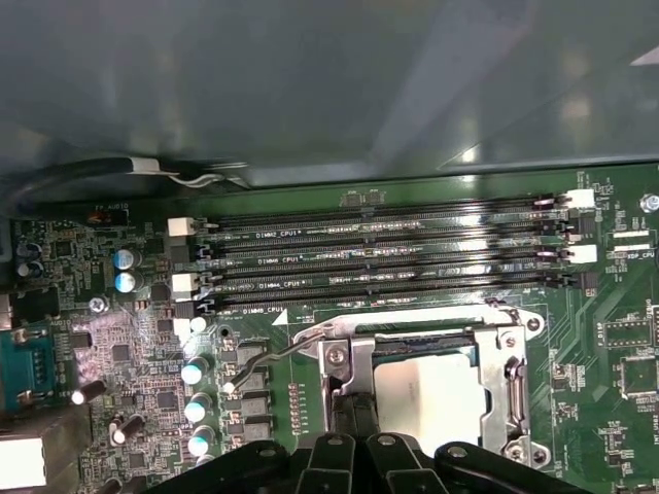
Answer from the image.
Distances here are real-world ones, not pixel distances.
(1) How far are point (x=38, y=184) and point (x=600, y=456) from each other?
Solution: 22.8 centimeters
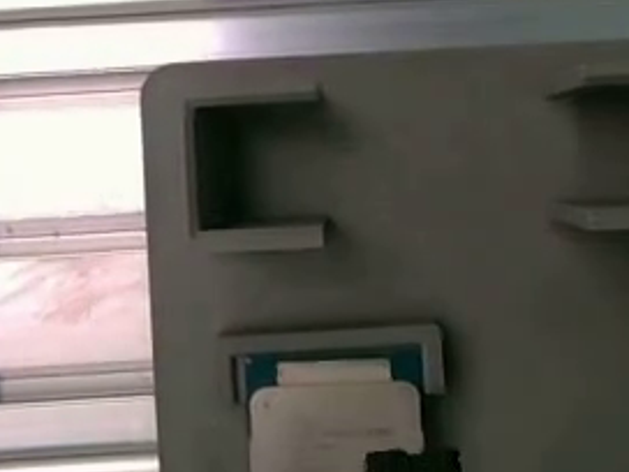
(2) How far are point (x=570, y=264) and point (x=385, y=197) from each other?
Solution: 5.2 centimeters
